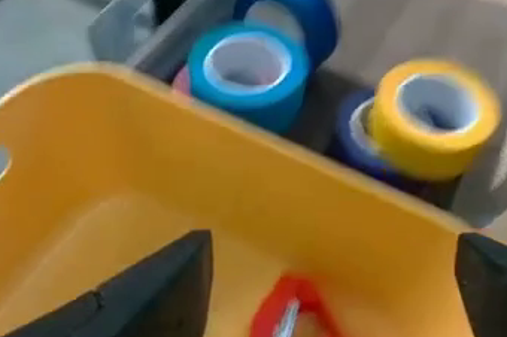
the yellow roll width:
58 millimetres
the orange bin range from camera:
238 millimetres
estimated depth of the yellow roll:
259 millimetres
